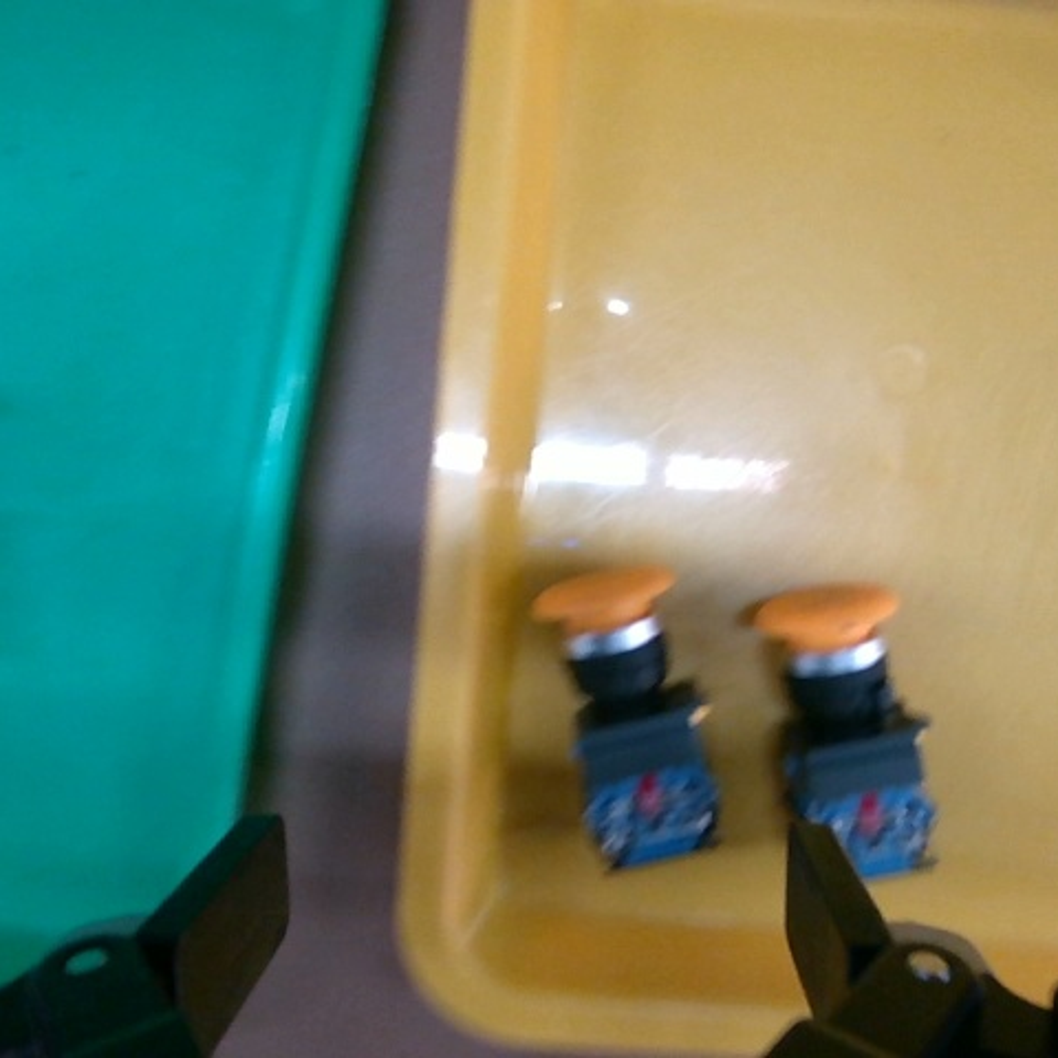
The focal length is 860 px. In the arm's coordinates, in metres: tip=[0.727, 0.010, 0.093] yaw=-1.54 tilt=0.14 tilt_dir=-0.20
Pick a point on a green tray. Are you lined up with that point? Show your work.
Green tray: at (122, 175)
Where the gripper would land: (552, 736)
Error right in the picture: about -0.124 m
Error up in the picture: about 0.169 m
Picture right, in the arm's axes = (cos(yaw), sin(yaw)) = (cos(-1.54), sin(-1.54)) = (0.031, -1.000)
Picture up, in the arm's axes = (-sin(yaw), cos(yaw)) = (1.000, 0.031)
Move = error right * picture right + error up * picture up = -0.124 * (0.031, -1.000) + 0.169 * (1.000, 0.031) = (0.165, 0.129) m
Goal = tip + move = (0.727, 0.010) + (0.165, 0.129) = (0.892, 0.139) m
Distance to move = sqrt(0.165^2 + 0.129^2) = 0.209 m
Lined up (within 0.02 m)? 0.209 >= 0.02, so no
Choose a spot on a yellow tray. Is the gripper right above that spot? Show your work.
Yellow tray: at (907, 296)
Where the gripper would land: (552, 736)
Error right in the picture: about 0.108 m
Error up in the picture: about 0.131 m
Picture right, in the arm's axes = (cos(yaw), sin(yaw)) = (cos(-1.54), sin(-1.54)) = (0.031, -1.000)
Picture up, in the arm's axes = (-sin(yaw), cos(yaw)) = (1.000, 0.031)
Move = error right * picture right + error up * picture up = 0.108 * (0.031, -1.000) + 0.131 * (1.000, 0.031) = (0.134, -0.104) m
Goal = tip + move = (0.727, 0.010) + (0.134, -0.104) = (0.861, -0.094) m
Distance to move = sqrt(0.134^2 + (-0.104)^2) = 0.170 m
Lined up (within 0.02 m)? 0.170 >= 0.02, so no
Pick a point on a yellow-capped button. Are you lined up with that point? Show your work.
Yellow-capped button: at (607, 600)
Where the gripper would land: (552, 736)
Error right in the picture: about 0.015 m
Error up in the picture: about 0.043 m
Picture right, in the arm's axes = (cos(yaw), sin(yaw)) = (cos(-1.54), sin(-1.54)) = (0.031, -1.000)
Picture up, in the arm's axes = (-sin(yaw), cos(yaw)) = (1.000, 0.031)
Move = error right * picture right + error up * picture up = 0.015 * (0.031, -1.000) + 0.043 * (1.000, 0.031) = (0.043, -0.014) m
Goal = tip + move = (0.727, 0.010) + (0.043, -0.014) = (0.770, -0.004) m
Distance to move = sqrt(0.043^2 + (-0.014)^2) = 0.045 m
Lined up (within 0.02 m)? 0.045 >= 0.02, so no
